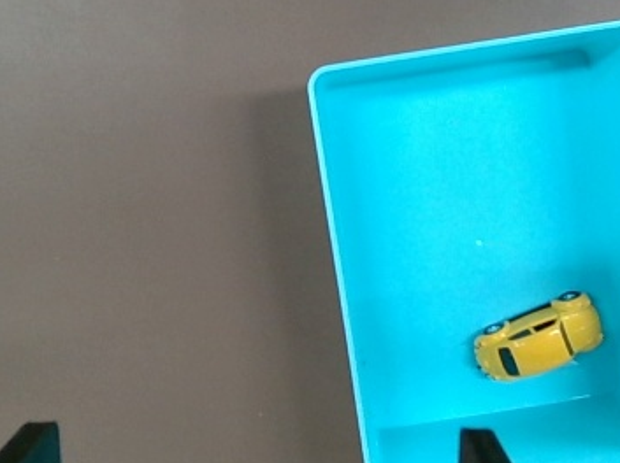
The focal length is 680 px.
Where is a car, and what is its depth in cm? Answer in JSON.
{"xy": [538, 335], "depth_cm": 54.4}
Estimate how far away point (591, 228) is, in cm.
55.6
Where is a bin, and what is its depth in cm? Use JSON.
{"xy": [503, 69], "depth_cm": 55.0}
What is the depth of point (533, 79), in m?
0.55
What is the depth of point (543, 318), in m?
0.56
